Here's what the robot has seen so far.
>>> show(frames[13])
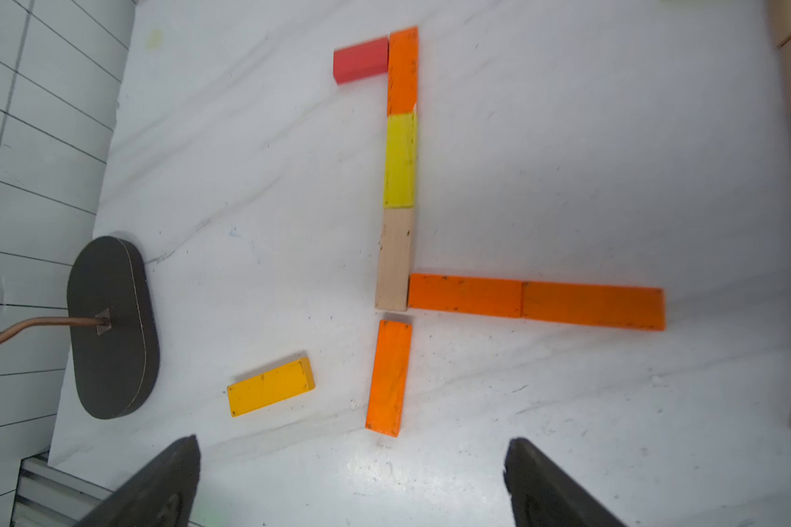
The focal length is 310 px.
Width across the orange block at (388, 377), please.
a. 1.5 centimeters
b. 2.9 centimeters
b.
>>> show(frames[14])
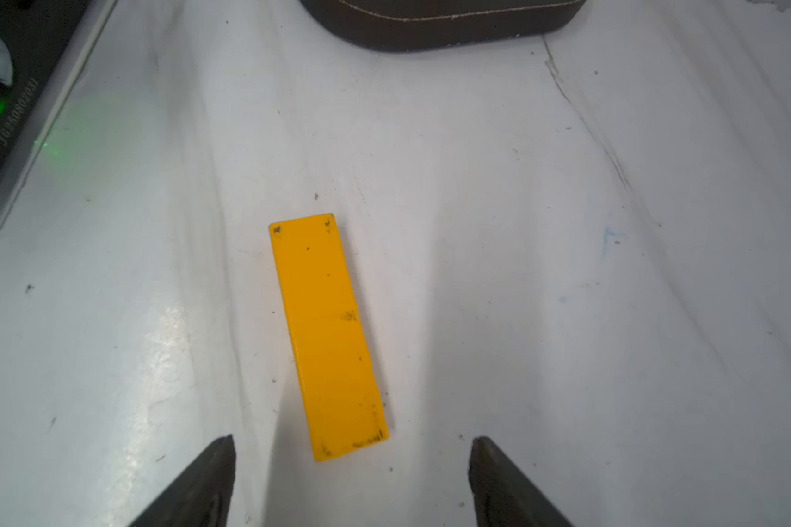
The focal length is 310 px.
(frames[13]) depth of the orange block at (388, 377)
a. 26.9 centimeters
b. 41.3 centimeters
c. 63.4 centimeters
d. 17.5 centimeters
a.
